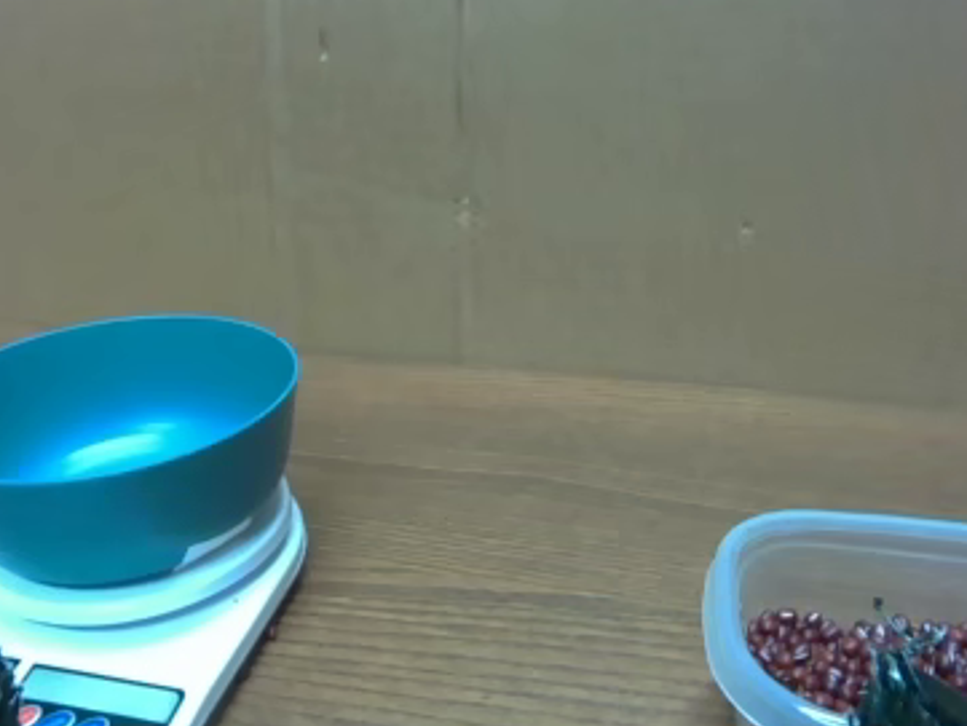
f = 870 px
[request] Is the gripper more to the left than the blue bowl at (92, 443) is?
[reply] no
[request] Left of the end effector or right of it, where's the white scale at (135, 649)?
[reply] left
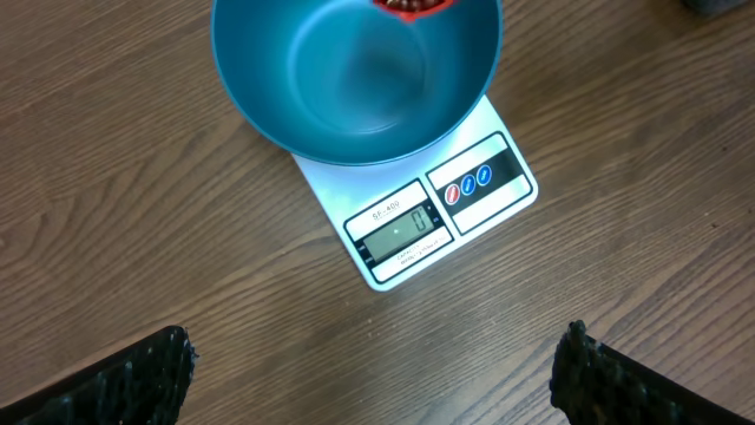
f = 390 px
[request] Is the gripper more to the left than the blue bowl at (355, 84) is?
[reply] no
[request] Left of the end effector or right of it, where's the white scale at (413, 206)?
[reply] right
